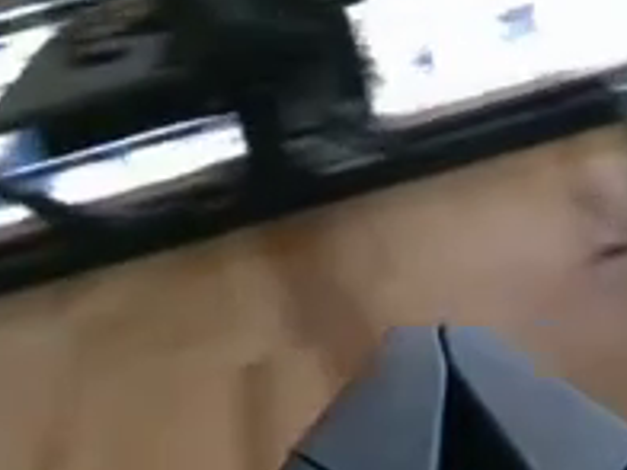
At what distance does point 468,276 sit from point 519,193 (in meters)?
0.120

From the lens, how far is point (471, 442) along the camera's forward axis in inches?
3.34

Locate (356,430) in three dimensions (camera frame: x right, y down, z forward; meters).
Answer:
(0.003, 0.015, 0.079)

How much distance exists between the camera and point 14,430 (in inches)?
22.02

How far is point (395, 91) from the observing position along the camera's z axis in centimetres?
82.6

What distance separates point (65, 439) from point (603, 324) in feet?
0.893

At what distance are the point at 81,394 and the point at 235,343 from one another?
0.087m

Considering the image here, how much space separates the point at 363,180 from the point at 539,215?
6.66 inches

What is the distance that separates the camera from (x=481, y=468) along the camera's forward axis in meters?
0.084

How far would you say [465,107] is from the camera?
800 mm

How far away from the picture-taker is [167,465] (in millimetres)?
483

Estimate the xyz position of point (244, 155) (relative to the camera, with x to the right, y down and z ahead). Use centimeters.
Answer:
(-5.0, -6.0, 77.0)

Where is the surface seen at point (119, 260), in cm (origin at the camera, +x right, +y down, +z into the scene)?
(-14.1, 1.8, 76.9)

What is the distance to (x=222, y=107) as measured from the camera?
765 mm

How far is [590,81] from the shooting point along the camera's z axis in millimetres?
790

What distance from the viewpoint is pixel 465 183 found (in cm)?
73.0
